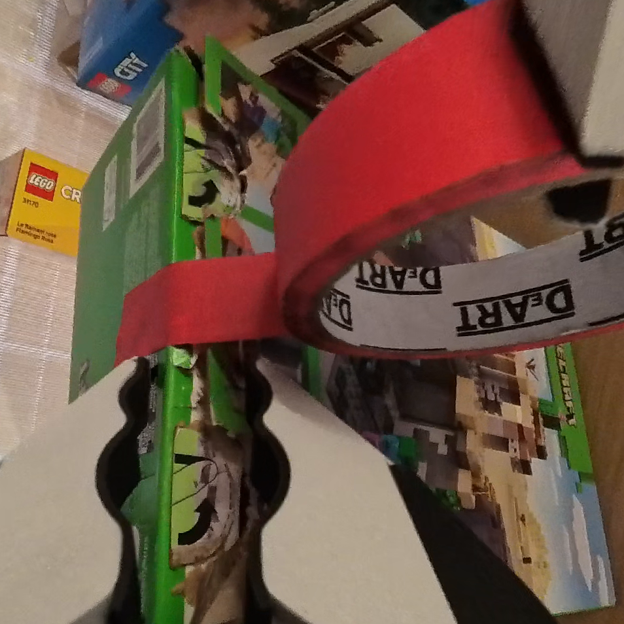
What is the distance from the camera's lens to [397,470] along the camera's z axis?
95mm

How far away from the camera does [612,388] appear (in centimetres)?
32.0

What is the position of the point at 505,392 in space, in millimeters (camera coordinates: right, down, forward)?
(86, 41, 267)

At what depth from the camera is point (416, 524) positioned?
0.08 metres

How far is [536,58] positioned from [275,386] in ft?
0.23

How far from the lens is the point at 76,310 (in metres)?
0.21

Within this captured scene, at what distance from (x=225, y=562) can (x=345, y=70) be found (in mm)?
356

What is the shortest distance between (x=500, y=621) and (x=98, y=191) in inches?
7.98

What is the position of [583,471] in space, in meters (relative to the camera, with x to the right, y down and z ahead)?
(0.136, 0.087, 0.299)

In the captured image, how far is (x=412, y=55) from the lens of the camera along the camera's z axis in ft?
0.29

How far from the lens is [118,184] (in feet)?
0.64

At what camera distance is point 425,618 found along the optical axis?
0.219ft

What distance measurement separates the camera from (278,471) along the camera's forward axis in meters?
0.09

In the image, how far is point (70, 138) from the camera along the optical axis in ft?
2.04

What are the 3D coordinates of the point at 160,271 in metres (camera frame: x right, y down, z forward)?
(-0.045, -0.011, 0.151)
